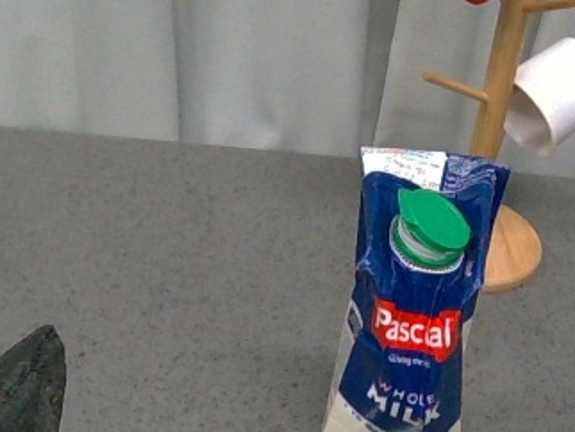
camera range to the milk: 28.2 cm
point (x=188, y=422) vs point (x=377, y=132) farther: point (x=377, y=132)
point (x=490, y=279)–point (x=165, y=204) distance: 28.5 cm
